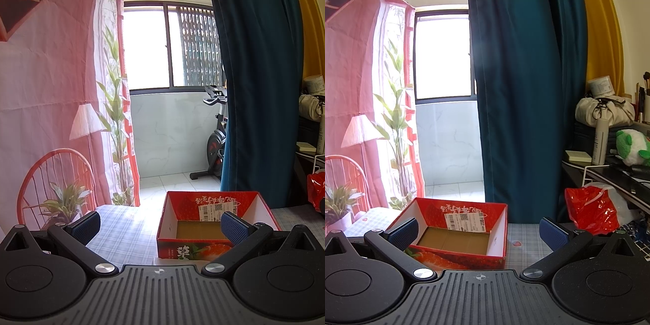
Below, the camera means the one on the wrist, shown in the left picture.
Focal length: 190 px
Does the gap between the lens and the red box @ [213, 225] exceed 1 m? No
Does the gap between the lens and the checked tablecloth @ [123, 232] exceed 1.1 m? No
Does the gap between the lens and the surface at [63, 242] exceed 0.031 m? Yes
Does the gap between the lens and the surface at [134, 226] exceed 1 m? No
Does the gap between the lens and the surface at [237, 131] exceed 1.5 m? No
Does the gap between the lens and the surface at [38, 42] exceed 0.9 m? No
